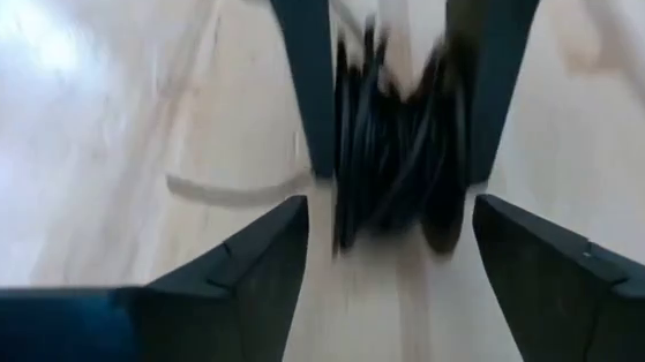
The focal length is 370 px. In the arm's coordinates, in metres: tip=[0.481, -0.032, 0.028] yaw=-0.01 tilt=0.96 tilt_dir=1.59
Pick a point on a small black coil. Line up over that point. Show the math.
Small black coil: at (400, 137)
Going straight down, the gripper lands at: (390, 252)
Error right in the picture ≈ 0.004 m
Error up in the picture ≈ 0.023 m
Picture right, in the arm's axes = (cos(yaw), sin(yaw)) = (cos(-0.01), sin(-0.01)) = (1.000, -0.010)
Picture up, in the arm's axes = (-sin(yaw), cos(yaw)) = (0.010, 1.000)
Move = error right × picture right + error up × picture up = 0.004 × (1.000, -0.010) + 0.023 × (0.010, 1.000) = (0.004, 0.023) m
Goal = tip + move = (0.481, -0.032) + (0.004, 0.023) = (0.485, -0.009) m
Length of the move = √(0.004² + 0.023²) = 0.023 m
Lined up already (within 0.02 m)? 0.023 ≥ 0.02, so no
